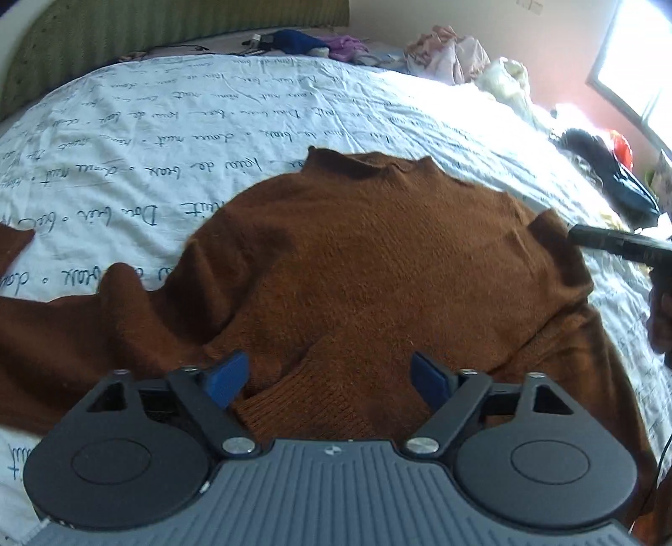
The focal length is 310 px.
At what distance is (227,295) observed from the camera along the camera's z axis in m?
0.190

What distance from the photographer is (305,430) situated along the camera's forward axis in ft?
0.466

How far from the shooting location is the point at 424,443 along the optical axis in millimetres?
60

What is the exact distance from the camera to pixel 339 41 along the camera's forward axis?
0.879 m

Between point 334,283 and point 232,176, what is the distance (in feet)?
0.518

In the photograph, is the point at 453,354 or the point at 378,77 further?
the point at 378,77

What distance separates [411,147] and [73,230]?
417mm

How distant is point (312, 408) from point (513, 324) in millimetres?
179

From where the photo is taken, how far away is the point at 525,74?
0.724m

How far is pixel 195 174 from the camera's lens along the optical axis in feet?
0.875

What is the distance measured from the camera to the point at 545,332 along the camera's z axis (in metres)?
0.236

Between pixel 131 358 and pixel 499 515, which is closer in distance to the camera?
pixel 499 515

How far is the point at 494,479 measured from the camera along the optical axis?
0.046 meters

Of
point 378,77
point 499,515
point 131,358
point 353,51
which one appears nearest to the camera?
point 499,515

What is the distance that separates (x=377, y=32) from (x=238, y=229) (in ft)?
7.463

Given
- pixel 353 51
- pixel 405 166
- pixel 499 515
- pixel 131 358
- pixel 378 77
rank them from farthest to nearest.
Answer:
pixel 353 51 > pixel 378 77 > pixel 405 166 > pixel 131 358 > pixel 499 515

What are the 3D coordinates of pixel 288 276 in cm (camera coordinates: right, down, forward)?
(-2.7, -0.3, 19.8)

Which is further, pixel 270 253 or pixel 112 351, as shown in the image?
pixel 270 253

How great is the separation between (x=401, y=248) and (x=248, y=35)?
130.7 centimetres

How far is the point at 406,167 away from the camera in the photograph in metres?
0.356

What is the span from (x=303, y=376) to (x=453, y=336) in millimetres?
110

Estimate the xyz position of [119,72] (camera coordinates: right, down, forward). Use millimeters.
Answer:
(-388, -383, 377)

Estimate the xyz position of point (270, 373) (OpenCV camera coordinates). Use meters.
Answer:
(-0.031, 0.048, 0.156)
